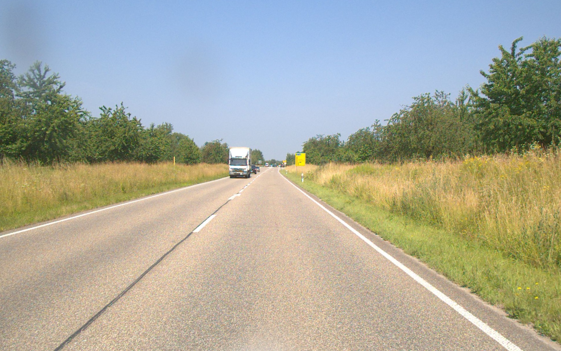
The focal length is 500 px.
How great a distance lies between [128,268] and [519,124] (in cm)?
2448

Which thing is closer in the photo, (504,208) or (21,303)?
(21,303)

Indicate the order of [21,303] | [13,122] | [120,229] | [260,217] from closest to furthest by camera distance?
[21,303] < [120,229] < [260,217] < [13,122]

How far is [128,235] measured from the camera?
11.0 metres

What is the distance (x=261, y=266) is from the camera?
7.89 meters

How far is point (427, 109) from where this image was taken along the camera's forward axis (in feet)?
130

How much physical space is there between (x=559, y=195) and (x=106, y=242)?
909 cm

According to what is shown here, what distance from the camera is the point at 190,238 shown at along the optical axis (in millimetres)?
10711

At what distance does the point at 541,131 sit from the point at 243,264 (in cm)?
2607

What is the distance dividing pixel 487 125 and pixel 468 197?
17.2m

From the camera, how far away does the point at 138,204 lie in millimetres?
19204

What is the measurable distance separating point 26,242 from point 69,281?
3.89 meters

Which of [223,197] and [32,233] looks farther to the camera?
[223,197]

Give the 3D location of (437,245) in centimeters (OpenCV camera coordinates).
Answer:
(298, 126, 948)

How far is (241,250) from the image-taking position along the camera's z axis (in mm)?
9171

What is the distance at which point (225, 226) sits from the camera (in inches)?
502

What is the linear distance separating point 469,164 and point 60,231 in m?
13.0

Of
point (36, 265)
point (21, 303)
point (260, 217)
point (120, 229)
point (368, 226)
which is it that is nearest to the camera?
point (21, 303)

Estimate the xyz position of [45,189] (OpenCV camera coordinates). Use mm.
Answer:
(-8771, 497, 18645)

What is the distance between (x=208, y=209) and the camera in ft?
57.2

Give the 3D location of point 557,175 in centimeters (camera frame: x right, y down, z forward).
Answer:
(644, 1, 1159)

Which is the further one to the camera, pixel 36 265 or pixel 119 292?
pixel 36 265

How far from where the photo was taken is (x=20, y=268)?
7.38 metres
